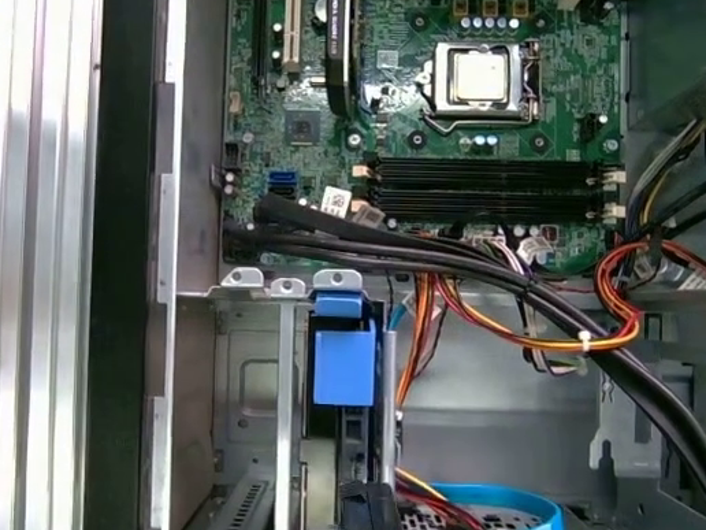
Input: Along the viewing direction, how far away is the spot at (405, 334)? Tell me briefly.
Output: The spot at (405, 334) is at a depth of 34.5 cm.
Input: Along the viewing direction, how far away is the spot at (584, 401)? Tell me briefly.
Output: The distance between the lens and the spot at (584, 401) is 34.2 cm.
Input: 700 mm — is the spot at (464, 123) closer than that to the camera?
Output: yes
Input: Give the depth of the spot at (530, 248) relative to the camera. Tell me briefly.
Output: The z-distance from the camera to the spot at (530, 248) is 32.1 cm.
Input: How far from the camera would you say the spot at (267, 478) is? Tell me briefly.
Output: The spot at (267, 478) sits 32.4 cm from the camera.
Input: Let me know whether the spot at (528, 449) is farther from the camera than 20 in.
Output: no
